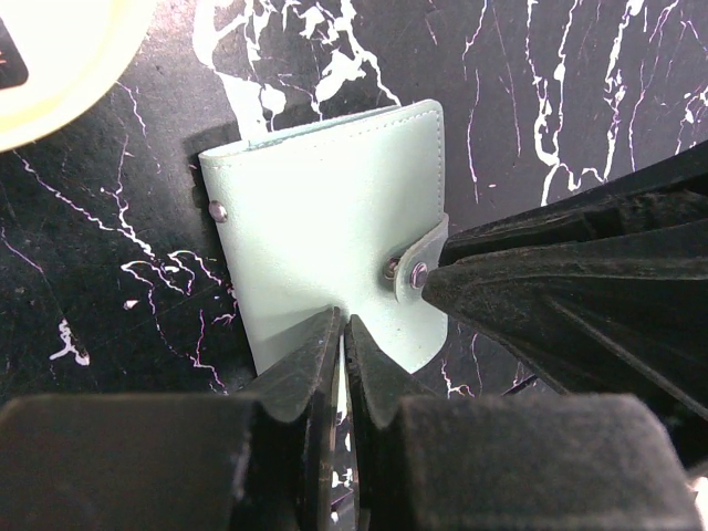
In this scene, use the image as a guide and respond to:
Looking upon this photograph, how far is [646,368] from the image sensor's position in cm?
10.0

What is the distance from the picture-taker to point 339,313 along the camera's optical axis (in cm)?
14.3

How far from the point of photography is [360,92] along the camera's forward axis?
14.2 centimetres

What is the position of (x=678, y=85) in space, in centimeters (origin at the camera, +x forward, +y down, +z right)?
(24.2, -10.3, 18.8)

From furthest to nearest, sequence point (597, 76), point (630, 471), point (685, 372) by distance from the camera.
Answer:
point (597, 76)
point (685, 372)
point (630, 471)

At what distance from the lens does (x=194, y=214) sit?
128mm

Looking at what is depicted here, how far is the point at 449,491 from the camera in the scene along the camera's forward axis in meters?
0.030

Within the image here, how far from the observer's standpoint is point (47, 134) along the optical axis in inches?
4.05

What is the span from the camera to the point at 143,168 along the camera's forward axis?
0.382 ft

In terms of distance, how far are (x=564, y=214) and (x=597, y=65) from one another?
129 mm

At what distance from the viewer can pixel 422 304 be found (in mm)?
167

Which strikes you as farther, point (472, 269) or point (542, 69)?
point (542, 69)

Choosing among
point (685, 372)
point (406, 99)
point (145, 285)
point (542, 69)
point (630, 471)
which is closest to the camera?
point (630, 471)

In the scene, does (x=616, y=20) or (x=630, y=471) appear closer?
(x=630, y=471)

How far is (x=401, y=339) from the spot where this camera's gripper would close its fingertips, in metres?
0.031

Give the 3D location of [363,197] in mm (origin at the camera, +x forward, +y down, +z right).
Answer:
(135, -22, 5)

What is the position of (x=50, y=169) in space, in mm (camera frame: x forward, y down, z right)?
(106, -24, -73)

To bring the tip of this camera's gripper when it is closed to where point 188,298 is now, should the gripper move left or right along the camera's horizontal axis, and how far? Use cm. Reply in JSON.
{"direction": "left", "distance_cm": 4.7}

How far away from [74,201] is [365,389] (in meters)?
0.088

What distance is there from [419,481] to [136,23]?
119mm

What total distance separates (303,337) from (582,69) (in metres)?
0.174

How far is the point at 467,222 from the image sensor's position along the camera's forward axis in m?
0.190

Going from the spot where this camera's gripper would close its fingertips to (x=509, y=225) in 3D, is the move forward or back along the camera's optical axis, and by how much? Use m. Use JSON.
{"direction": "back", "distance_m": 0.021}

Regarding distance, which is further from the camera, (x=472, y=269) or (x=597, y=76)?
(x=597, y=76)

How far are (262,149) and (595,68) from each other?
174 millimetres

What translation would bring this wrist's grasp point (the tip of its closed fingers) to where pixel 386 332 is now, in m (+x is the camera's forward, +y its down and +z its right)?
(0.014, 0.005, 0.017)

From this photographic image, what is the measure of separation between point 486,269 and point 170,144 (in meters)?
0.092
